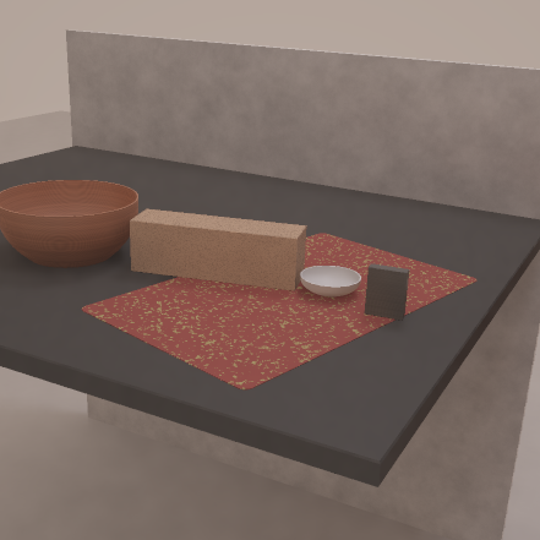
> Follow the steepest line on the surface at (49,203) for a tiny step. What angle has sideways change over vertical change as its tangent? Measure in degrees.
16
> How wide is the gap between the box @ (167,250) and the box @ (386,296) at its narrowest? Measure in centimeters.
11
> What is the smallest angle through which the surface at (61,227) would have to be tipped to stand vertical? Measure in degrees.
4
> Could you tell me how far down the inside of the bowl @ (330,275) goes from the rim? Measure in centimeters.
2
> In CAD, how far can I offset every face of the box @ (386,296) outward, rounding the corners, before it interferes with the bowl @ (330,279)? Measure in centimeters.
3
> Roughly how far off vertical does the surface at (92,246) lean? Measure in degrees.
26
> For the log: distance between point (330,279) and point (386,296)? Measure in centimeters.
13
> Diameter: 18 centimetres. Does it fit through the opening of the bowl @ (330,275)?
nope
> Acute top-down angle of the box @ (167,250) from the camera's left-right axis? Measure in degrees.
14
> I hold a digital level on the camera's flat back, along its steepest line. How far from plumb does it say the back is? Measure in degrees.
20
